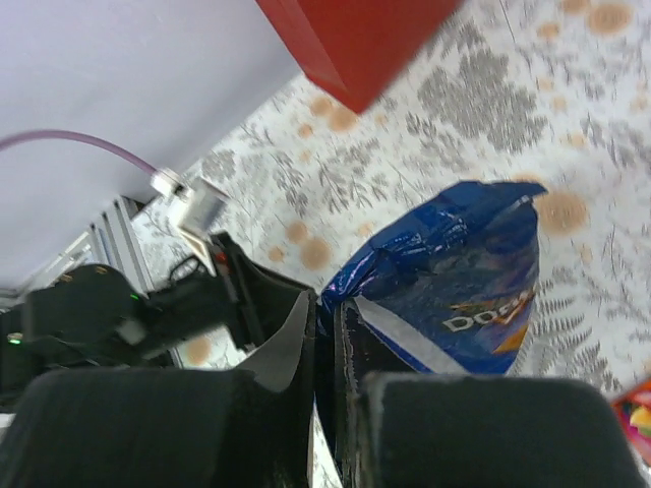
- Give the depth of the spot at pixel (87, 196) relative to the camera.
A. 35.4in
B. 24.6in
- B
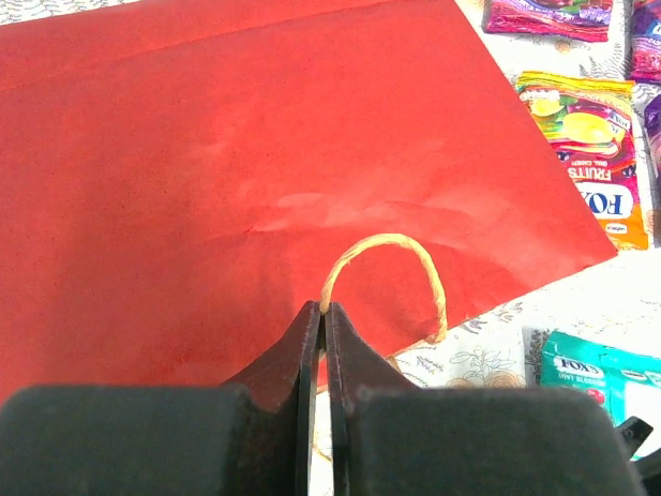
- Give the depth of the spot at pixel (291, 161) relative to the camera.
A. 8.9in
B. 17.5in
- A
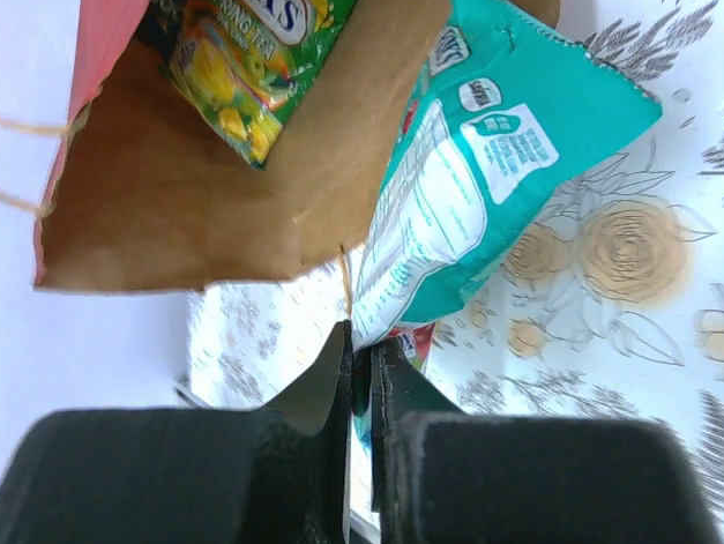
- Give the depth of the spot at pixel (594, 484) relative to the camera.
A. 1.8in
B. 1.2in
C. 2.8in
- B
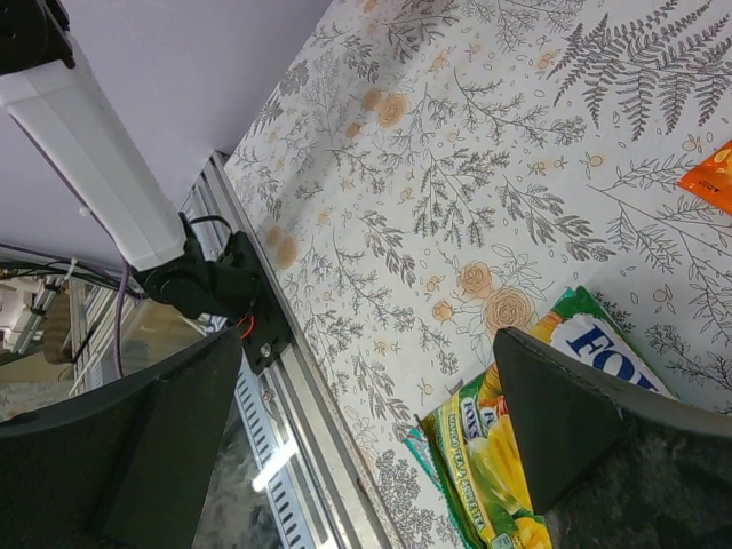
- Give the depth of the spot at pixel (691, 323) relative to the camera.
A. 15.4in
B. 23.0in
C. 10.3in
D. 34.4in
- C
